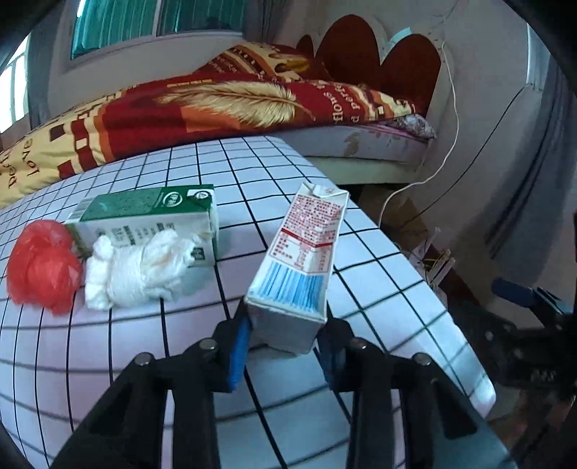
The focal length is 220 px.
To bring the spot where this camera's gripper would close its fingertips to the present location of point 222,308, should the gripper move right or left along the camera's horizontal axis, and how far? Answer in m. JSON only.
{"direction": "left", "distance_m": 0.041}

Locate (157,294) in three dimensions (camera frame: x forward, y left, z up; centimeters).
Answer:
(13.0, 8.5, -3.3)

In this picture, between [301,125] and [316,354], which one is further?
[301,125]

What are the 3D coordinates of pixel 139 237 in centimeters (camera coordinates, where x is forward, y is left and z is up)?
(13.3, 10.1, 0.6)

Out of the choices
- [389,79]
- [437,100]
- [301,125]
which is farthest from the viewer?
[389,79]

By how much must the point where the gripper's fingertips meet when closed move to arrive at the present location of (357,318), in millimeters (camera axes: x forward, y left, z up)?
(17, -55, -18)

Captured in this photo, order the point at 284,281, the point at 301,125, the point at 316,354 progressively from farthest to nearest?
the point at 301,125, the point at 316,354, the point at 284,281

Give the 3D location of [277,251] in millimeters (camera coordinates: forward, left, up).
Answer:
(117, 2, -3)

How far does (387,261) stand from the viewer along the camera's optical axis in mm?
192

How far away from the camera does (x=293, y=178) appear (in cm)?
28.5

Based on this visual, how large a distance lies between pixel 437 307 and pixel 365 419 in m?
0.165

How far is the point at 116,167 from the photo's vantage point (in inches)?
11.15

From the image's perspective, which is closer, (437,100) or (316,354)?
(316,354)

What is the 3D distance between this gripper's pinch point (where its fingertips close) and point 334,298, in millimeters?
49

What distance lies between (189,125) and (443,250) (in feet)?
3.267

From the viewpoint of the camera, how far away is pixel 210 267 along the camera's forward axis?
168 mm

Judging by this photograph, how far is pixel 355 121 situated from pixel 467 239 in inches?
25.74

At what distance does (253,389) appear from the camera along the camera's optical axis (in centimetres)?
10.8

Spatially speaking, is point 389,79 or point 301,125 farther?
point 389,79

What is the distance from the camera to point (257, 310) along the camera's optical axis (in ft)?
0.309

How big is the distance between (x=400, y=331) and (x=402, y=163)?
2.590 feet

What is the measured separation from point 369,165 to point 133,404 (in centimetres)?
77.6

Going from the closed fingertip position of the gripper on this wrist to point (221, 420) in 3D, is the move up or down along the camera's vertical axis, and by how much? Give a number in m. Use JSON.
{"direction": "down", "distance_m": 0.062}

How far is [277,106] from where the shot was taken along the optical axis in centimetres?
40.8

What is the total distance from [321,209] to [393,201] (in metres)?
0.878

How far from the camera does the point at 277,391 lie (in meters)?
0.108

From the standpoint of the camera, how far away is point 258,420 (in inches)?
3.70
